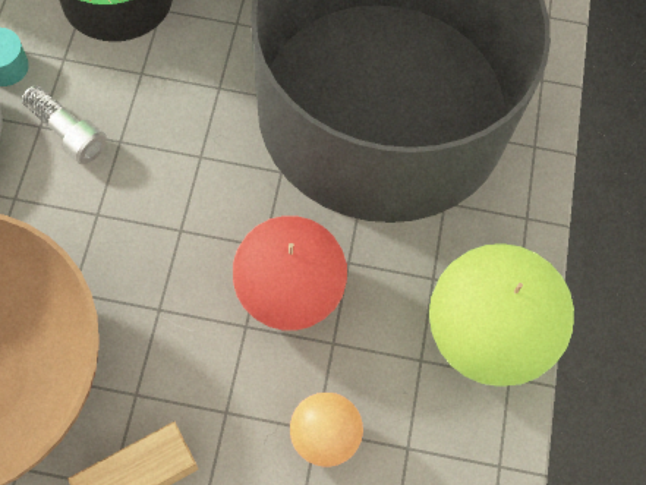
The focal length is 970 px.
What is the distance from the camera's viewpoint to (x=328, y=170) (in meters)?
0.554

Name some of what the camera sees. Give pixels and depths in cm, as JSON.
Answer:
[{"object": "cylinder", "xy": [0, 56], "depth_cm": 60.9}, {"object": "block", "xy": [132, 474], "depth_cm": 51.1}, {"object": "pot", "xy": [394, 57], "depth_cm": 64.4}]

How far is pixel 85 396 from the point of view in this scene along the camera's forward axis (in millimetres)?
492

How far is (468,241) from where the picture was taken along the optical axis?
1.961 ft

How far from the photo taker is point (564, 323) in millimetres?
515

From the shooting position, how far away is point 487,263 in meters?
0.519

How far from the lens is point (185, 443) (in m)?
0.520

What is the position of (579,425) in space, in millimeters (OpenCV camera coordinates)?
(345, 246, 1301)

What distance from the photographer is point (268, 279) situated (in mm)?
521

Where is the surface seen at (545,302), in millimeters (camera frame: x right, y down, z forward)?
(117, 32, 508)

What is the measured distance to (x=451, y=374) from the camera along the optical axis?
1.848 ft
